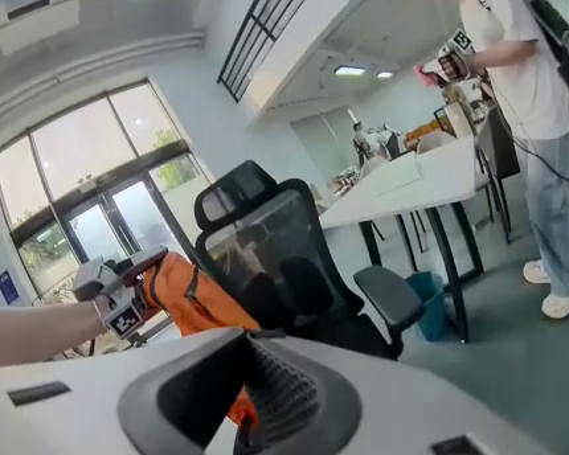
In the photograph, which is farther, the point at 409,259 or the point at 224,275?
the point at 409,259

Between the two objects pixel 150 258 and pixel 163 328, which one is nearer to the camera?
pixel 150 258

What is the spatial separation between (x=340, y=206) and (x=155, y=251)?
889 mm

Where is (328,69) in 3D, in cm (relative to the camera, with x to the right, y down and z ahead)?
(98.3, -305.0, 336.4)

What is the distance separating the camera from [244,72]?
10.187ft

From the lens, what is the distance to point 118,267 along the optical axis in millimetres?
273

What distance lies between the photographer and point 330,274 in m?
0.724

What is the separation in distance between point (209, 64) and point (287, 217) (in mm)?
4842

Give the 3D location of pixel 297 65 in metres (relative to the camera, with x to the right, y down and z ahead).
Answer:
(0.267, -2.254, 2.391)

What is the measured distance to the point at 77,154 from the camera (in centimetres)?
218.2

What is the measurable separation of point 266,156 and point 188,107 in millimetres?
1814

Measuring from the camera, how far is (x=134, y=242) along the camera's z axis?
2.649m

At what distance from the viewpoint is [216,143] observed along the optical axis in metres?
3.376

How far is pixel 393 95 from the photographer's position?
490.3 centimetres

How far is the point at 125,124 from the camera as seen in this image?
2.720m

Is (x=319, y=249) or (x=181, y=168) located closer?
(x=319, y=249)

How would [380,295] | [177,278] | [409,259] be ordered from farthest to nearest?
[409,259] → [380,295] → [177,278]

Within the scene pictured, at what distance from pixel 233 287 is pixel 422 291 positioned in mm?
950

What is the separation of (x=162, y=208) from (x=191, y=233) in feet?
2.213

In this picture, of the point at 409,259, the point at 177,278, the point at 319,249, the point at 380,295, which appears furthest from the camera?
the point at 409,259

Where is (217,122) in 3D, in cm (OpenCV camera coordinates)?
(-122.3, -205.4, 344.5)

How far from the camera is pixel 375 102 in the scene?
5.363 meters

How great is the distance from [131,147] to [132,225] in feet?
4.743
